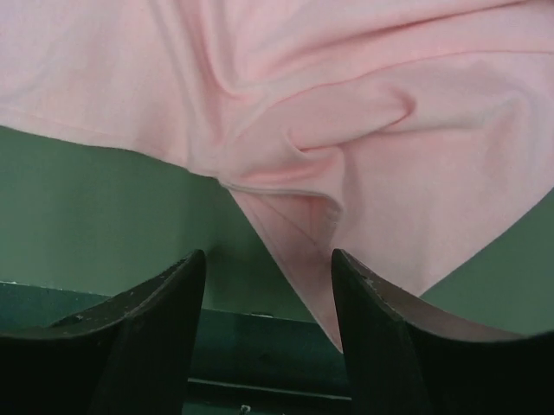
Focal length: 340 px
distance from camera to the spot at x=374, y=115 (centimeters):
14
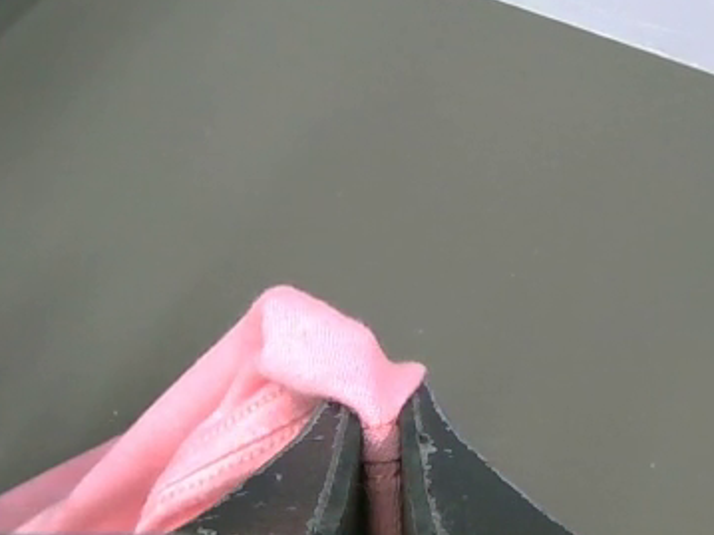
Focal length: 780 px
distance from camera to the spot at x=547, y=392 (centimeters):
48
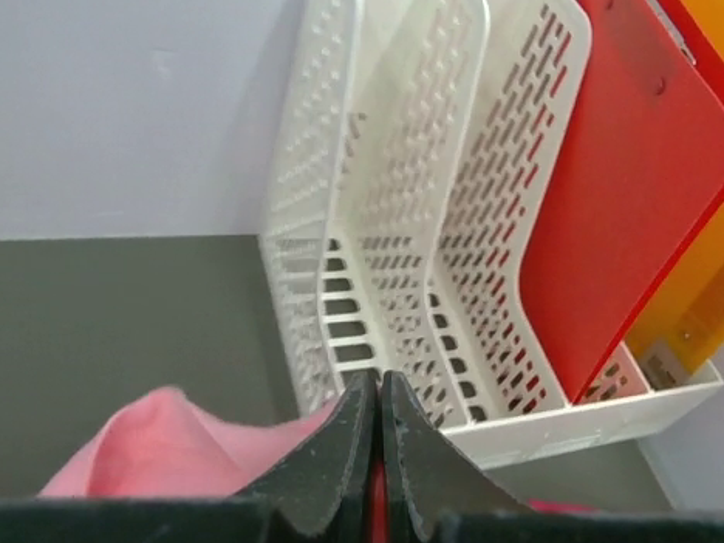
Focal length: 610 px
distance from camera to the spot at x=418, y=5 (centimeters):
42
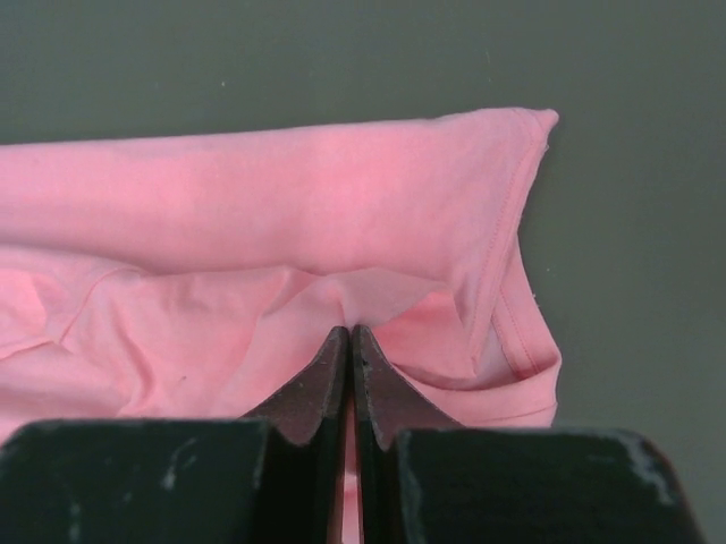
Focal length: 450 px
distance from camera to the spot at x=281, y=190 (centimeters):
23
